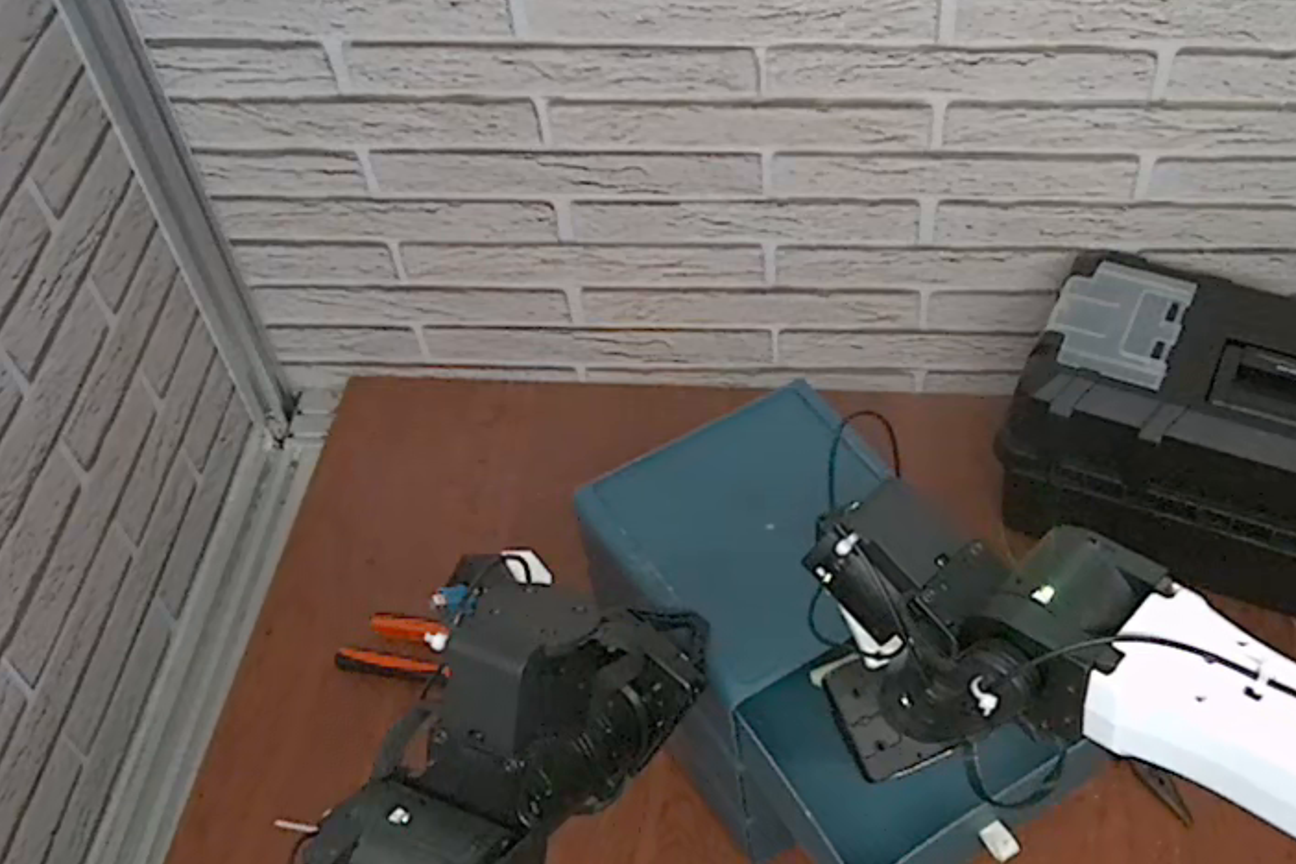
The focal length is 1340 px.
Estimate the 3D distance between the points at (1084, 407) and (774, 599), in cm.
32.3
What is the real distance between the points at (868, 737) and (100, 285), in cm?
69.1
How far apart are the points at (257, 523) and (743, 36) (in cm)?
60.3
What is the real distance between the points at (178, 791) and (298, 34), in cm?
57.2
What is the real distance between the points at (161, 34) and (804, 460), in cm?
58.4
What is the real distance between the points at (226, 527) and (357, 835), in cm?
72.9
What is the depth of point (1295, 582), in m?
1.00
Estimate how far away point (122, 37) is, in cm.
96.9
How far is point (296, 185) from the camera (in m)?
1.09
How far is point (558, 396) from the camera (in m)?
1.25
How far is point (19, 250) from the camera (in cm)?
88.7
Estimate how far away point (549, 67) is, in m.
1.01
